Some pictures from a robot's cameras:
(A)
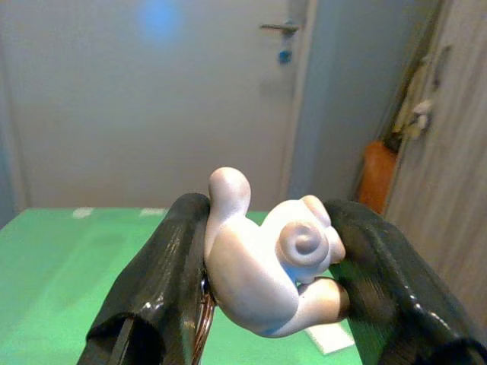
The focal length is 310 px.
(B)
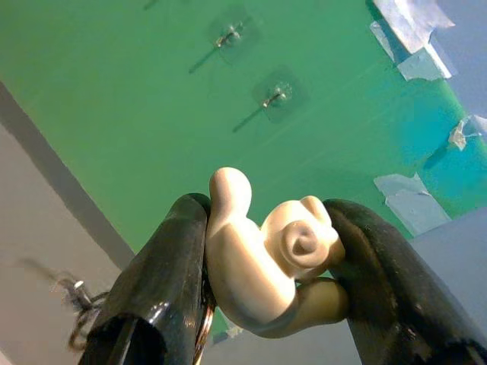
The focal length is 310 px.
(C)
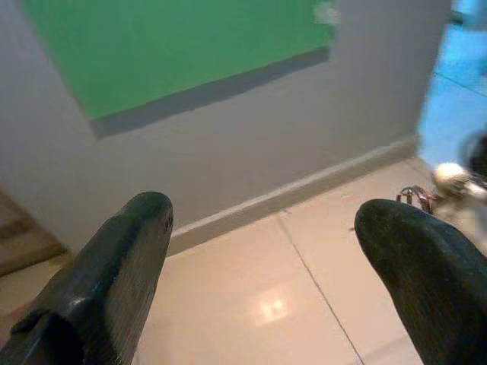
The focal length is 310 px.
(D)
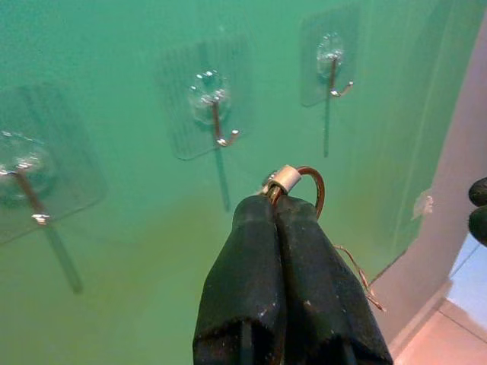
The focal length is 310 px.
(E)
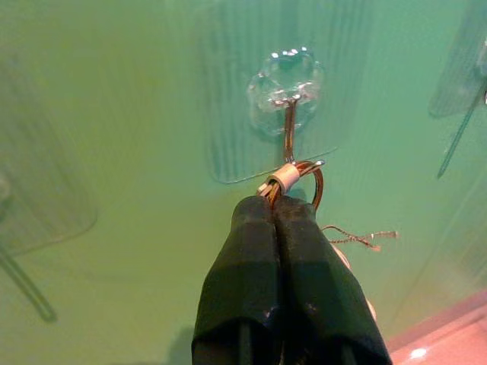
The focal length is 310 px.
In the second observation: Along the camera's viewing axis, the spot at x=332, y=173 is 37.0 cm out.
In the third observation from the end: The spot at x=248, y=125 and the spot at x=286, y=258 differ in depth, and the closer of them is the spot at x=248, y=125.
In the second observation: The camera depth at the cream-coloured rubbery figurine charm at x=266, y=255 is 7.4 cm.
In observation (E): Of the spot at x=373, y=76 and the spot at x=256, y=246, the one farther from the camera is the spot at x=373, y=76.
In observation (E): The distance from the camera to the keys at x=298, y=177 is 10.5 cm.
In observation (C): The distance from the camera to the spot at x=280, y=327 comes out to 85.6 cm.
